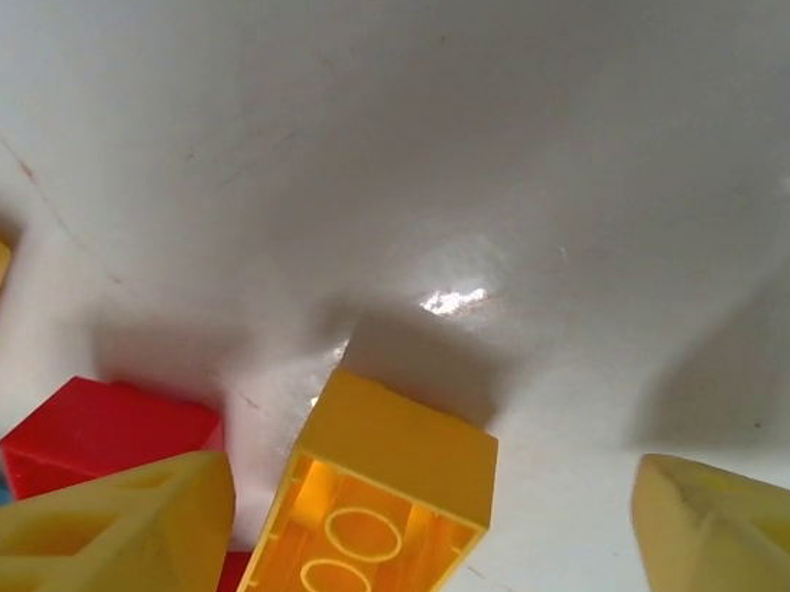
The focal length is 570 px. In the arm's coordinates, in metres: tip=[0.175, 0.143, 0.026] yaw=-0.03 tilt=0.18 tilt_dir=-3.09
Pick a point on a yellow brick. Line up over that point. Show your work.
Yellow brick: at (380, 508)
Where the gripper would land: (435, 481)
Gap right in the picture ≈ -0.009 m
Gap up in the picture ≈ -0.004 m
Picture right, in the arm's axes = (cos(yaw), sin(yaw)) = (cos(-0.03), sin(-0.03)) = (1.000, -0.030)
Picture up, in the arm's axes = (-sin(yaw), cos(yaw)) = (0.030, 1.000)
Move = gap right · picture right + gap up · picture up = -0.009 · (1.000, -0.030) + (-0.004) · (0.030, 1.000) = (-0.009, -0.004) m
Goal = tip + move = (0.175, 0.143) + (-0.009, -0.004) = (0.166, 0.139) m
Length of the move = √((-0.009)² + (-0.004)²) = 0.010 m
Already lined up (within 0.02 m)? 0.010 < 0.02, so yes
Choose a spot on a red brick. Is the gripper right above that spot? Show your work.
Red brick: at (106, 431)
Where the gripper would land: (435, 481)
Gap right in the picture ≈ -0.061 m
Gap up in the picture ≈ 0.000 m
Picture right, in the arm's axes = (cos(yaw), sin(yaw)) = (cos(-0.03), sin(-0.03)) = (1.000, -0.030)
Picture up, in the arm's axes = (-sin(yaw), cos(yaw)) = (0.030, 1.000)
Move = gap right · picture right + gap up · picture up = -0.061 · (1.000, -0.030) + 0.000 · (0.030, 1.000) = (-0.061, 0.002) m
Goal = tip + move = (0.175, 0.143) + (-0.061, 0.002) = (0.114, 0.145) m
Length of the move = √((-0.061)² + 0.002²) = 0.061 m
Lined up (within 0.02 m)? 0.061 ≥ 0.02, so no
